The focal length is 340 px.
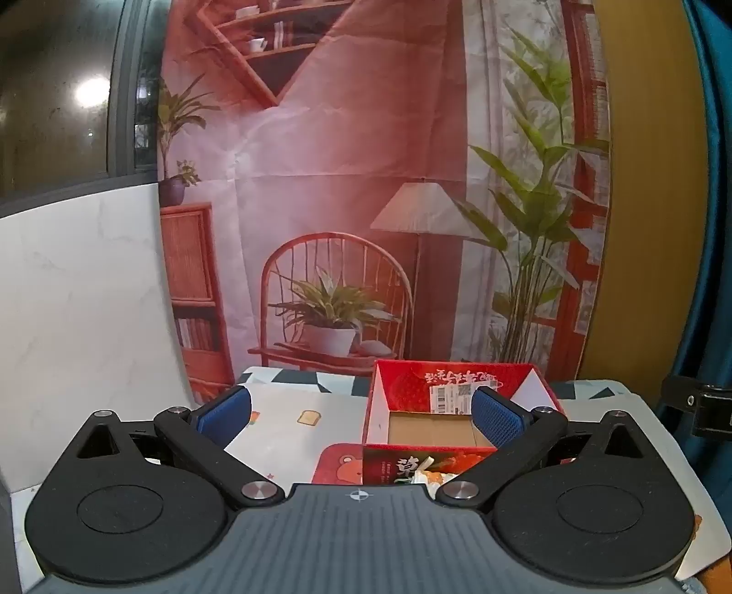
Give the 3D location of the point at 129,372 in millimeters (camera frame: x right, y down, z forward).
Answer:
(-847, 238, 1035)

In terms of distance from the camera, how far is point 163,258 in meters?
1.063

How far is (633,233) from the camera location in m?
0.638

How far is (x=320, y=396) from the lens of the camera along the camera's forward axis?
72.3cm

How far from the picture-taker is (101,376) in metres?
0.948

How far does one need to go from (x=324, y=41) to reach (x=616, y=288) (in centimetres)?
96.3

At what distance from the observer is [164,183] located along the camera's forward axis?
0.832m

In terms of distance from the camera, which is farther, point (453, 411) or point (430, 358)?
point (430, 358)

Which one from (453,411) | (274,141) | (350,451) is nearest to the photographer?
(350,451)

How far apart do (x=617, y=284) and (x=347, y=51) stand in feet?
2.920

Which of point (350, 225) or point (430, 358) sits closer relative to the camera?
point (350, 225)

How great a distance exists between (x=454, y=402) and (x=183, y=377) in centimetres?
105.2

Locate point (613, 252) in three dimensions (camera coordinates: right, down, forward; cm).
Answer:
(64.9, -14.1, 69.5)

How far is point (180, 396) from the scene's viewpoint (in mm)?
1209

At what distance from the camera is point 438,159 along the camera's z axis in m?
0.716

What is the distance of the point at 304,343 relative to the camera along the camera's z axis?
3.084 ft

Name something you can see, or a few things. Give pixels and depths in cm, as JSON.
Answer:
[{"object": "patterned tablecloth", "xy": [293, 421], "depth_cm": 64.1}, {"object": "white marble-look panel", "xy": [78, 297], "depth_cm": 84.6}, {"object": "red cardboard box", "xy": [414, 389], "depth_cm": 62.1}]

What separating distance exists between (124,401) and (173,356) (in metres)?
0.276
